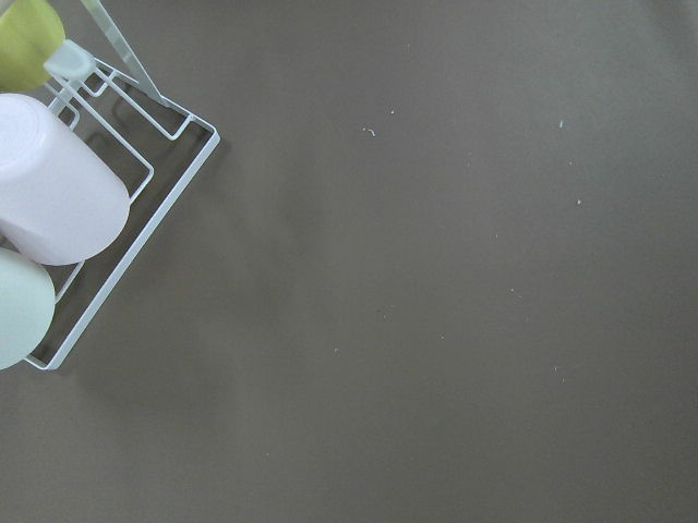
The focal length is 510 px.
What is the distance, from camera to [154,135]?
16.58 inches

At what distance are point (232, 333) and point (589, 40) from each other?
40.2 cm

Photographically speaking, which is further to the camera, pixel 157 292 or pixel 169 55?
pixel 169 55

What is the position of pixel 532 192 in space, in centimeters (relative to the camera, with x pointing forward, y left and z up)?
(42.2, -15.2, 6.0)

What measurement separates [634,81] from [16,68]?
0.481m

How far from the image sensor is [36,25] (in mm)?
320

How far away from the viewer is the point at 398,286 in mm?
403

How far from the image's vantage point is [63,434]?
0.373m

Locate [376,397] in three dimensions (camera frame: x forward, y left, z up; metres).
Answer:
(0.385, -0.021, -0.101)

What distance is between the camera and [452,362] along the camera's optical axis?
1.286 ft

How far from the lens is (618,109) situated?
44.0 cm

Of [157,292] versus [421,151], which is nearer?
[157,292]

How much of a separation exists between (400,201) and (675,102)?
0.261 metres

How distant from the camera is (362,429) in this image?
380mm

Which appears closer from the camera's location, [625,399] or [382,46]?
[625,399]

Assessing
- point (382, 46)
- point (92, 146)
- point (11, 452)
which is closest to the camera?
point (11, 452)

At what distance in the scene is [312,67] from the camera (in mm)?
440

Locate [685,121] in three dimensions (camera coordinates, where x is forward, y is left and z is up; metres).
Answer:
(0.440, -0.293, 0.125)

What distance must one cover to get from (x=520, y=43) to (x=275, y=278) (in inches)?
11.82

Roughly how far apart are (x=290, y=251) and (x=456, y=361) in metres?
0.156

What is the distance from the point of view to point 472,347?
1.295 ft

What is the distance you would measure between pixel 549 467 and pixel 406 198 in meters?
0.234

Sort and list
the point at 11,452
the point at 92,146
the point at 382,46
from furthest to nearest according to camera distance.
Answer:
the point at 382,46
the point at 92,146
the point at 11,452
